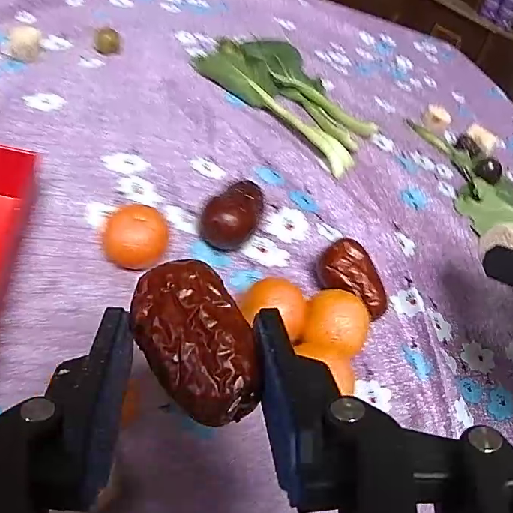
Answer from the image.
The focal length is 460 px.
> Does the wrinkled dried red date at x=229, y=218 miss out on being the more distant of it and the dark rough fruit at x=192, y=330 from the lens?
No.
> Moving straight at a fixed speed, which of the wrinkled dried red date or the dark rough fruit at x=192, y=330 would take the camera fewer seconds to touch?
The dark rough fruit.
